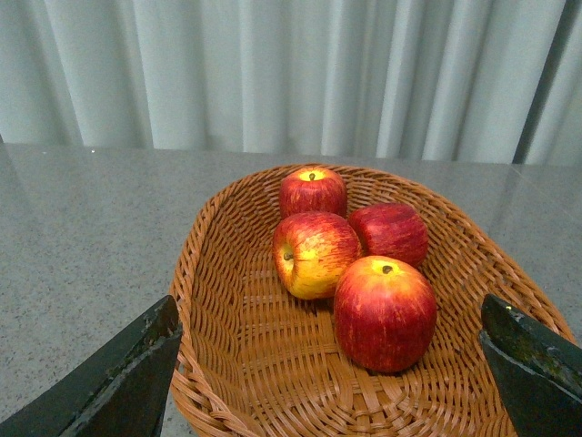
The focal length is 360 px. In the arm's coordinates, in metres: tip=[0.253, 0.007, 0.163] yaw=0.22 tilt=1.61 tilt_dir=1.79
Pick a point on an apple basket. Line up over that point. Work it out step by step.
Apple basket: at (236, 338)
Where the gripper would land: below the image
Error right in the image ≈ -0.045 m
Error up in the image ≈ 0.112 m
Image right, in the arm's axes = (cos(yaw), sin(yaw)) = (cos(0.22), sin(0.22)) = (0.976, 0.218)
Image up, in the arm's axes = (-sin(yaw), cos(yaw)) = (-0.218, 0.976)
Move = error right × image right + error up × image up = -0.045 × (0.976, 0.218) + 0.112 × (-0.218, 0.976) = (-0.068, 0.100) m
New position = tip + move = (0.253, 0.007) + (-0.068, 0.100) = (0.185, 0.107) m
Length of the move = √((-0.068)² + 0.100²) = 0.121 m
Already lined up (within 0.02 m)? 0.121 ≥ 0.02, so no
